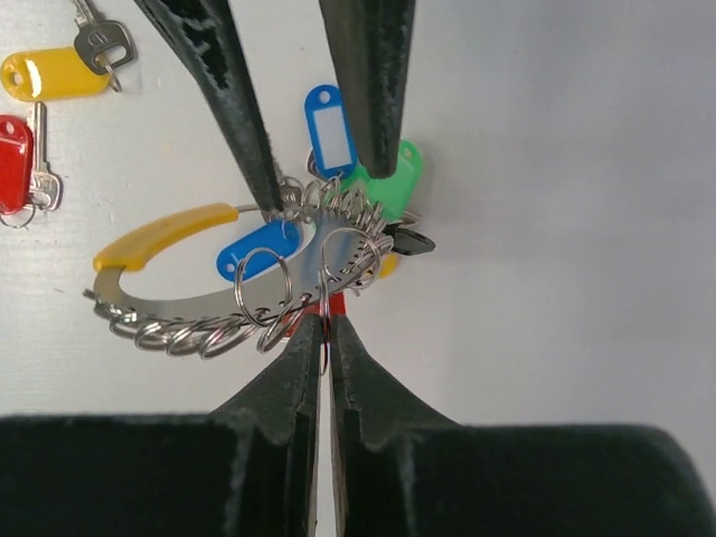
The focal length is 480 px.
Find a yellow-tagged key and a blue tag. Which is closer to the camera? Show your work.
Yellow-tagged key: at (45, 75), depth ~ 22.4 cm
Blue tag: at (328, 125), depth ~ 24.8 cm
Compare the depths: 22.4 < 24.8
Answer: yellow-tagged key
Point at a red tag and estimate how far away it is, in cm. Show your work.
Position in the image: (1, 178)
Edge pixels: (1, 212), (10, 115)
Apparent size = sqrt((10 - 1)**2 + (212 - 115)**2) = 97 px
Actual size ~ 4.8 cm
Distance from the camera = focal length * actual size / apparent size = 480 * 4.8 / 97 = 23.8 cm
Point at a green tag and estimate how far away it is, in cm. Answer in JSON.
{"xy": [397, 192], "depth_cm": 24.5}
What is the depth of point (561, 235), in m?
0.291
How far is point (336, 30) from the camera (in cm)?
9.1
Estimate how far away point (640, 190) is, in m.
0.289
